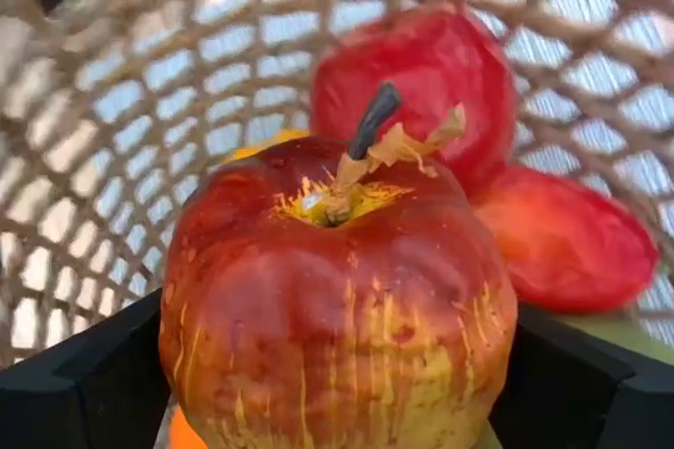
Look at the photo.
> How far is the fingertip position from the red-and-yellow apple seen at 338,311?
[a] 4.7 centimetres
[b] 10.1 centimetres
a
